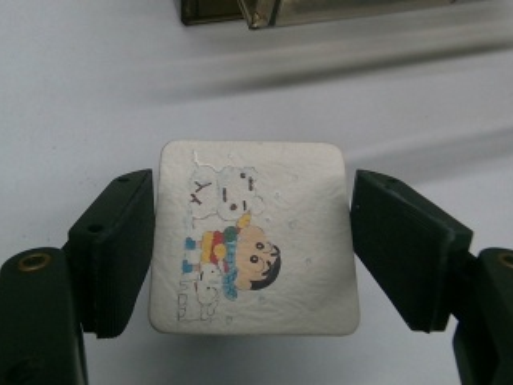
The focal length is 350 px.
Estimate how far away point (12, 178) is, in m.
0.151
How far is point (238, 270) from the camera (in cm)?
9.2
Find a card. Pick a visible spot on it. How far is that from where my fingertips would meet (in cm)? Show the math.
Where the fingertips would meet: pixel (262, 198), depth ~ 11.2 cm
Card: pixel (252, 268), depth ~ 9.2 cm
Forward = object depth - fingertip depth = 9.2 - 11.2 = -2.0 cm
Right of the fingertips ~ -0.4 cm
Down from the fingertips ~ 1.8 cm
Total distance = sqrt(forward**2 + right**2 + down**2) = sqrt((-2.0)**2 + (-0.4)**2 + 1.8**2) = 2.7 cm
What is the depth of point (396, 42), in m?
0.213
